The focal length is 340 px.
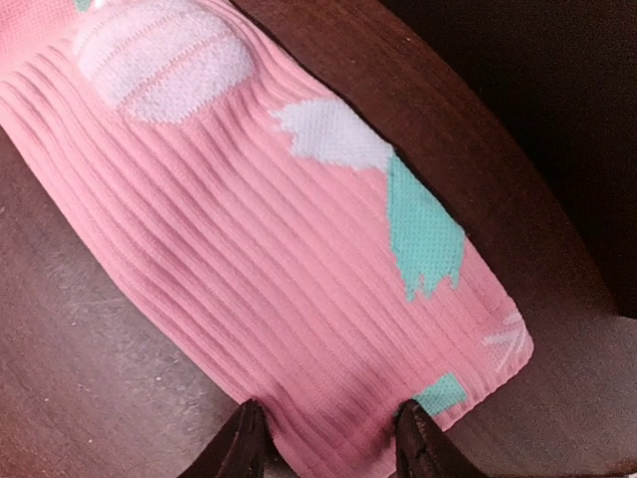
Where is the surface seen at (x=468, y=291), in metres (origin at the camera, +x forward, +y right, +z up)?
(0.100, 0.046, -0.017)

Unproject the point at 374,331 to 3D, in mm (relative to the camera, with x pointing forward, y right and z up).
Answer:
(95, 15, -27)

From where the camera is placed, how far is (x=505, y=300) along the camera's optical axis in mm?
101

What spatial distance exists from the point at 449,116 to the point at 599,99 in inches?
2.04

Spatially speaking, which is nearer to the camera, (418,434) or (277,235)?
(418,434)

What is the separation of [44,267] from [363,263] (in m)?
0.109

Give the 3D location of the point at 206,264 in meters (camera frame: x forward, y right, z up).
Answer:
(0.088, -0.032, -0.008)

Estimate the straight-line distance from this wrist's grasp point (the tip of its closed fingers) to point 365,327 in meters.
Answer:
0.031

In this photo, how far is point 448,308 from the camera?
0.099m

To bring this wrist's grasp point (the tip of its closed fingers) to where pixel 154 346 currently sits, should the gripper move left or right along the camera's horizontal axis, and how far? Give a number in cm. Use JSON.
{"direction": "left", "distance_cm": 5.4}

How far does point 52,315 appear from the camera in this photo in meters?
0.088

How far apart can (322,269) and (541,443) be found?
0.123 metres

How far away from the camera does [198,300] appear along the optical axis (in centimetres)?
8.8

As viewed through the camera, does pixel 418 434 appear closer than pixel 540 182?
Yes

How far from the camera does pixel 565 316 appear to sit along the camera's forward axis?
108mm

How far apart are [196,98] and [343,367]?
8.7cm

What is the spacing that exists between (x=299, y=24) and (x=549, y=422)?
0.605ft

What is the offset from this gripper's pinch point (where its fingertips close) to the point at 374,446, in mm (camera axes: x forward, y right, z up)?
(1, 15, -13)

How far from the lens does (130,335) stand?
92 millimetres

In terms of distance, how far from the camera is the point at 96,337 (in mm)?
90

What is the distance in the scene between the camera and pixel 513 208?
0.107 meters

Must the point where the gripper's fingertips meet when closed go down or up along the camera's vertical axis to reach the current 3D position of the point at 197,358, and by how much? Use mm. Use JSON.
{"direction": "up", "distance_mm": 20}

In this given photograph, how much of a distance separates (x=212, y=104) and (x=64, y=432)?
12.9cm

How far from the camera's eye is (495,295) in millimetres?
101
